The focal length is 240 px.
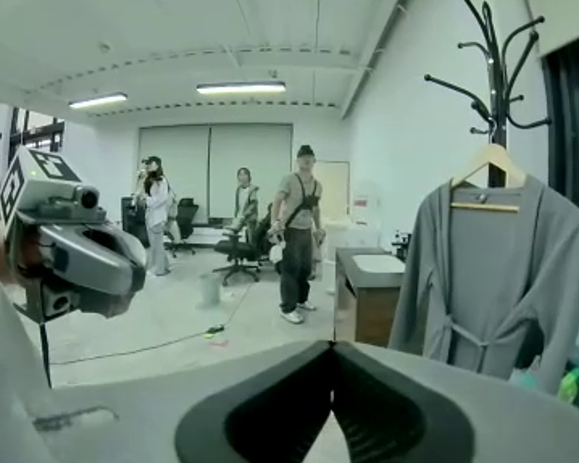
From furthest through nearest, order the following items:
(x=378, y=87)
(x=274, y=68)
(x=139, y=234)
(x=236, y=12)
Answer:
(x=139, y=234), (x=274, y=68), (x=378, y=87), (x=236, y=12)

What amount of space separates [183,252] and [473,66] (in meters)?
4.964

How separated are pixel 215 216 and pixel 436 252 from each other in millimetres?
4412

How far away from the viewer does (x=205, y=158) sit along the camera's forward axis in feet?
14.609

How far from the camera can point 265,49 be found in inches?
102.32

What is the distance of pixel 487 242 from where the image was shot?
44.7 cm

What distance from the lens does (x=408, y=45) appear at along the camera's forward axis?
1428 mm

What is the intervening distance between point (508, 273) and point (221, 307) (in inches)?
97.40

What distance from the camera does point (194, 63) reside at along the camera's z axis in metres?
2.753

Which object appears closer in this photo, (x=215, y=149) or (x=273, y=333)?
(x=273, y=333)

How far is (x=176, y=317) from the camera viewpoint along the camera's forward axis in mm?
2212

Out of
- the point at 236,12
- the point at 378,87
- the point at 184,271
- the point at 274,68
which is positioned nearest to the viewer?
the point at 236,12

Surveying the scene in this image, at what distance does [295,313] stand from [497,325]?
6.178 feet

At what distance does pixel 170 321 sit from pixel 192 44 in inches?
120.46

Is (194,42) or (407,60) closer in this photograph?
(407,60)

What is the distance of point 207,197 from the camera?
179.49 inches

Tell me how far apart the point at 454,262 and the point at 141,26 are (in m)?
3.418

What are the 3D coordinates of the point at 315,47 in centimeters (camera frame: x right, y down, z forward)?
(23.8, -221.1, 248.1)

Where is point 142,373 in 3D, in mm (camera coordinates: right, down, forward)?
(-980, 919, 1409)

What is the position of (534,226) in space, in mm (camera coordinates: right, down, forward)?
(470, -2, 330)

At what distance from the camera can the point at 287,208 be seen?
200.9cm

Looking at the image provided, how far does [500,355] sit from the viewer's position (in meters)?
0.392

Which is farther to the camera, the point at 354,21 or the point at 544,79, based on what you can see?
the point at 354,21
